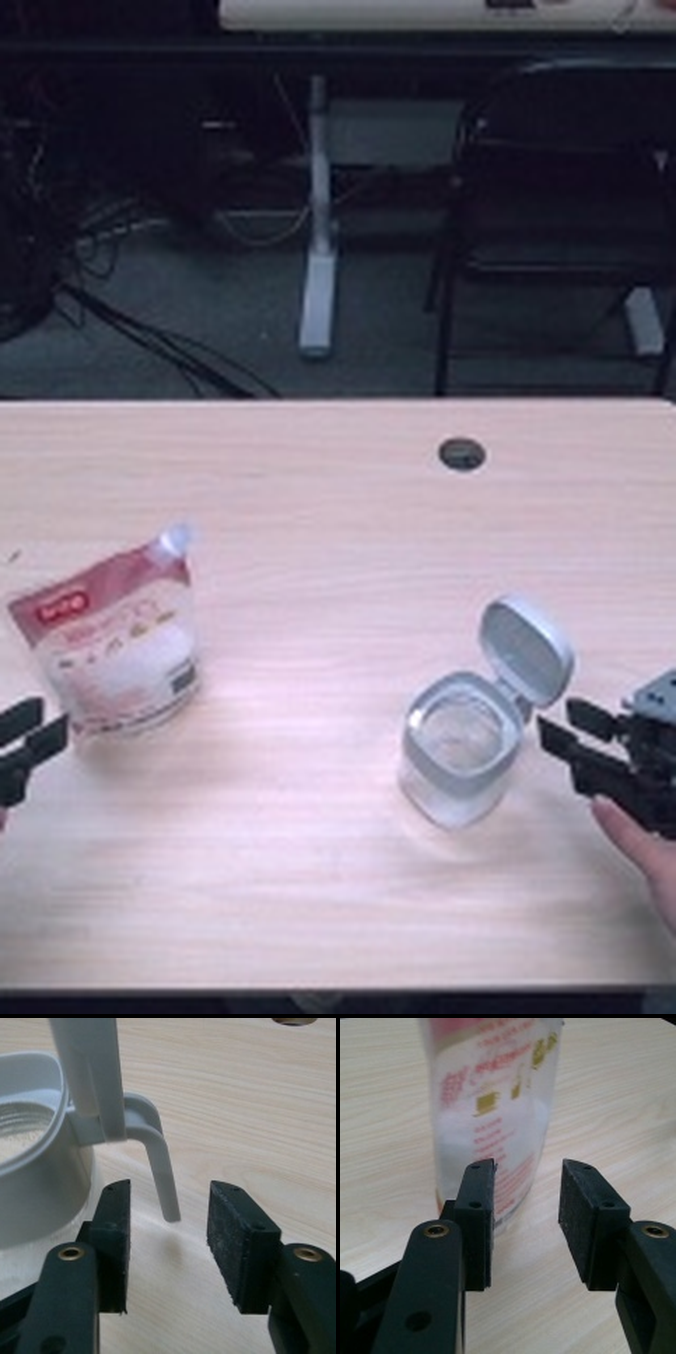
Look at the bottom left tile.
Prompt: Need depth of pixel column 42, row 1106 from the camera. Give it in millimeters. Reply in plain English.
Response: The camera is separated from pixel column 42, row 1106 by 131 millimeters.

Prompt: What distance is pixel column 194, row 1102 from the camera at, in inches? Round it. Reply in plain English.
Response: Relative to the camera, pixel column 194, row 1102 sits at a depth of 11 inches.

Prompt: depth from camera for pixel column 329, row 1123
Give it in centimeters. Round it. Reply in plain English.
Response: Pixel column 329, row 1123 lies at roughly 24 centimeters from the camera.

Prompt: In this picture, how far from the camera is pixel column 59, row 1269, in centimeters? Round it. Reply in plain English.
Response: Pixel column 59, row 1269 sits 6 centimeters from the camera.

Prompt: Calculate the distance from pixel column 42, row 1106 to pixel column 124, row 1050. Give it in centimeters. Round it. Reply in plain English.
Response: The estimated distance from pixel column 124, row 1050 to pixel column 42, row 1106 is 24 centimeters.

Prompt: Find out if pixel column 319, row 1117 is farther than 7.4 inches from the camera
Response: Yep.

